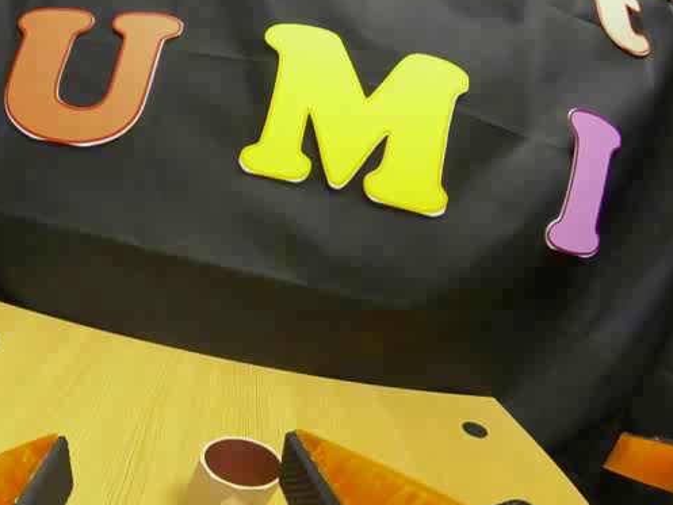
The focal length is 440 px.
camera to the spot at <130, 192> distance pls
Estimated at 55.0 centimetres.
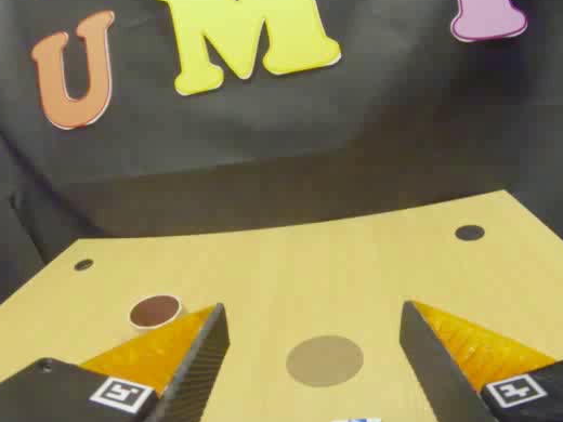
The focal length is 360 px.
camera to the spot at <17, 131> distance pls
Estimated at 80.6 centimetres.
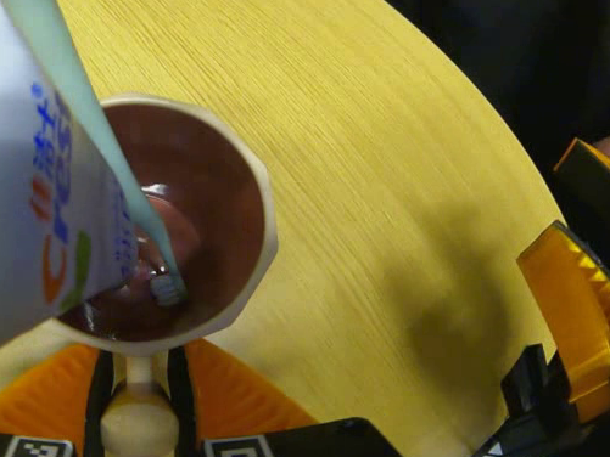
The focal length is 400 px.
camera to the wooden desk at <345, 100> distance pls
Estimated at 28.8 centimetres.
